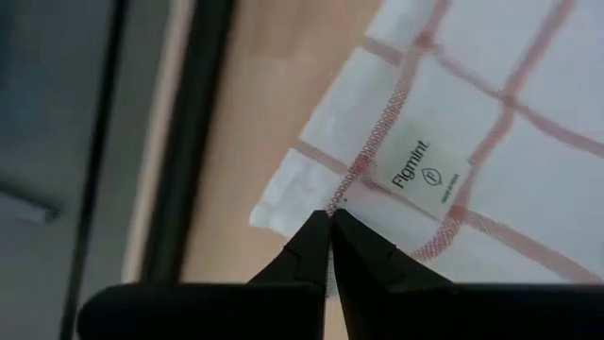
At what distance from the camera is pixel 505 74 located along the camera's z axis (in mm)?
149

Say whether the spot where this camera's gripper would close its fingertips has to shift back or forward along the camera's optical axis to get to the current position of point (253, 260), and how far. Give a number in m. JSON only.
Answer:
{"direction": "forward", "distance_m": 0.078}

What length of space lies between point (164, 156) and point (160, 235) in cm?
5.0

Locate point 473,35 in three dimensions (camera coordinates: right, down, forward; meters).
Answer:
(0.084, -0.069, 0.151)

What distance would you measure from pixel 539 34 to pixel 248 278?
20.2cm

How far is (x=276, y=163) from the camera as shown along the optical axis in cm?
18.3

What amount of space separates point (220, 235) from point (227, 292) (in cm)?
16.7

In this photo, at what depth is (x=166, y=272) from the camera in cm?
19.4

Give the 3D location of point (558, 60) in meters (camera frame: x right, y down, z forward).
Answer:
(0.121, -0.053, 0.144)

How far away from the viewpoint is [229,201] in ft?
0.628

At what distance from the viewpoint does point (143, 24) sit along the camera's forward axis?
0.206 m

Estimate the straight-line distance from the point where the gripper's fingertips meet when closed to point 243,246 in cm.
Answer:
9.7

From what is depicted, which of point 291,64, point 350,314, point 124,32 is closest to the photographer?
point 350,314

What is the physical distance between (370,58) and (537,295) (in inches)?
5.85

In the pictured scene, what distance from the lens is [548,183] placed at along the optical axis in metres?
0.146

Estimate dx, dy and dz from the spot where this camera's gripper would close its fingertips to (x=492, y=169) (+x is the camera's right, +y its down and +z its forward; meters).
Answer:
(0.083, -0.021, 0.041)

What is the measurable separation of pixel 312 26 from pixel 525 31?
0.353 ft

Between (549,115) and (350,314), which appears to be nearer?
(350,314)

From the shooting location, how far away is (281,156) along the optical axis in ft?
0.597

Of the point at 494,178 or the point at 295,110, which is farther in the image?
the point at 295,110

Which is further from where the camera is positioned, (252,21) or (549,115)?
(252,21)

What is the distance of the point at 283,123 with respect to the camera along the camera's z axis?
0.182 metres

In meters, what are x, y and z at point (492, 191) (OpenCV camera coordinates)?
(0.093, 0.009, 0.150)

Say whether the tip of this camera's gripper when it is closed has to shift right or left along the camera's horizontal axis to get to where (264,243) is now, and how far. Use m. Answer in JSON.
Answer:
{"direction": "left", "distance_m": 0.034}

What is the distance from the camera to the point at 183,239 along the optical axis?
0.648ft

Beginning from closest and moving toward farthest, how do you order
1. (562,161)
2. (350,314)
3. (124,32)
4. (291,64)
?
1. (350,314)
2. (562,161)
3. (291,64)
4. (124,32)

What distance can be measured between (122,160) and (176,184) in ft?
0.200
